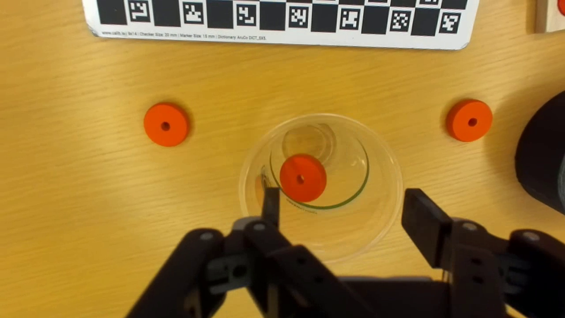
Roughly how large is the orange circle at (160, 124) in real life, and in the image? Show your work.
Real size: about 3.7 cm
Opposite edges: (144, 124), (189, 124)
Apparent size = 189 - 144 = 45 px
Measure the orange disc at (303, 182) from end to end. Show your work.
Real size: about 4.0 cm
Opposite edges: (303, 154), (303, 202)
Apparent size = 202 - 154 = 48 px
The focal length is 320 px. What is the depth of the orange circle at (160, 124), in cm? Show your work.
Depth = focal length * real size / apparent size = 320 * 3.7 / 45 = 26.3 cm
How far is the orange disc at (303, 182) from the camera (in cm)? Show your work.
Depth = focal length * real size / apparent size = 320 * 4.0 / 48 = 26.7 cm
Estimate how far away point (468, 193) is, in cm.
31.3
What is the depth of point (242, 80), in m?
0.270
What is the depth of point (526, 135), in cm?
29.3
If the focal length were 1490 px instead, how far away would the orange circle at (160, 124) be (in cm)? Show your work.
Depth = focal length * real size / apparent size = 1490 * 3.7 / 45 = 122.5 cm
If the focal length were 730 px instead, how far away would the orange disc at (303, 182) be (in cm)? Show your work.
Depth = focal length * real size / apparent size = 730 * 4.0 / 48 = 60.8 cm
